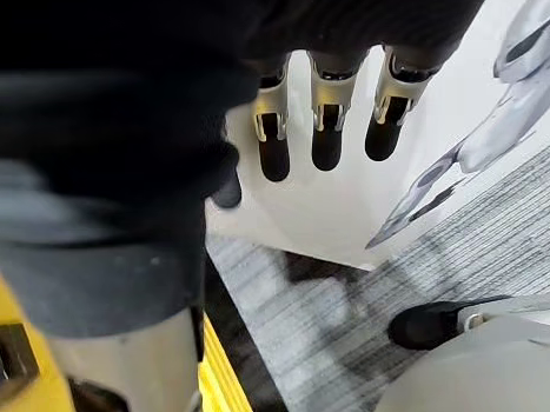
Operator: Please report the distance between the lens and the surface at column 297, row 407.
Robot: 58.0 cm
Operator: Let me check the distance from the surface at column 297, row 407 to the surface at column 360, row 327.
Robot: 17.7 cm
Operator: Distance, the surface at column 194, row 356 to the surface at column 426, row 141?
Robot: 24.1 cm
